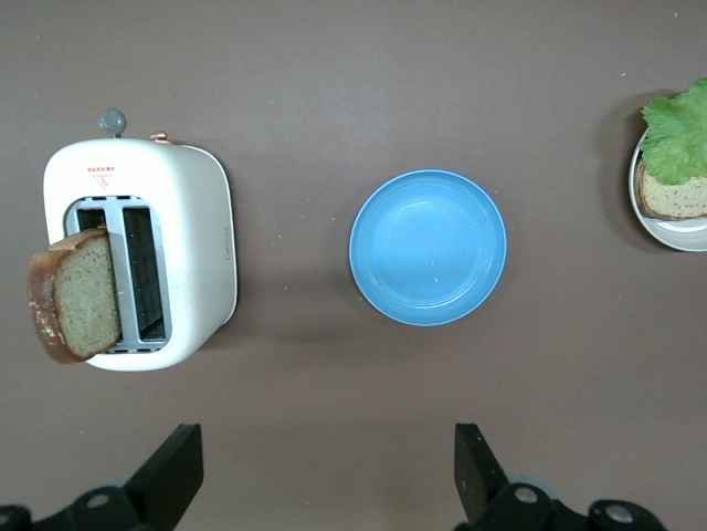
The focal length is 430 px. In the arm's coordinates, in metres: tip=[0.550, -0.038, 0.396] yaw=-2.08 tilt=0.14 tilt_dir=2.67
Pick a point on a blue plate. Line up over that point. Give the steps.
Blue plate: at (428, 235)
Where the gripper would land: (347, 248)
Error right in the picture: about 0.104 m
Error up in the picture: about 0.016 m
Picture right, in the arm's axes = (cos(yaw), sin(yaw)) = (cos(-2.08), sin(-2.08)) = (-0.487, -0.873)
Picture up, in the arm's axes = (-sin(yaw), cos(yaw)) = (0.873, -0.487)
Move = error right * picture right + error up * picture up = 0.104 * (-0.487, -0.873) + 0.016 * (0.873, -0.487) = (-0.037, -0.099) m
New position = tip + move = (0.550, -0.038) + (-0.037, -0.099) = (0.513, -0.137) m
Distance to move = sqrt((-0.037)^2 + (-0.099)^2) = 0.106 m
Already lined up (within 0.02 m)? 0.106 >= 0.02, so no
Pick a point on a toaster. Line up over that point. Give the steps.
Toaster: at (158, 193)
Where the gripper would land: (347, 248)
Error right in the picture: about -0.166 m
Error up in the picture: about 0.082 m
Picture right, in the arm's axes = (cos(yaw), sin(yaw)) = (cos(-2.08), sin(-2.08)) = (-0.487, -0.873)
Picture up, in the arm's axes = (-sin(yaw), cos(yaw)) = (0.873, -0.487)
Move = error right * picture right + error up * picture up = -0.166 * (-0.487, -0.873) + 0.082 * (0.873, -0.487) = (0.152, 0.105) m
New position = tip + move = (0.550, -0.038) + (0.152, 0.105) = (0.702, 0.067) m
Distance to move = sqrt(0.152^2 + 0.105^2) = 0.185 m
Already lined up (within 0.02 m)? 0.185 >= 0.02, so no
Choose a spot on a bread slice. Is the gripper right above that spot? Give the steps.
Bread slice: at (72, 281)
Where the gripper would land: (347, 248)
Error right in the picture: about -0.224 m
Error up in the picture: about 0.015 m (measured in the arm's xy plane; from this camera angle, the point appears below the landing spot)
Picture right, in the arm's axes = (cos(yaw), sin(yaw)) = (cos(-2.08), sin(-2.08)) = (-0.487, -0.873)
Picture up, in the arm's axes = (-sin(yaw), cos(yaw)) = (0.873, -0.487)
Move = error right * picture right + error up * picture up = -0.224 * (-0.487, -0.873) + 0.015 * (0.873, -0.487) = (0.122, 0.188) m
New position = tip + move = (0.550, -0.038) + (0.122, 0.188) = (0.672, 0.150) m
Distance to move = sqrt(0.122^2 + 0.188^2) = 0.224 m
Lined up (within 0.02 m)? 0.224 >= 0.02, so no
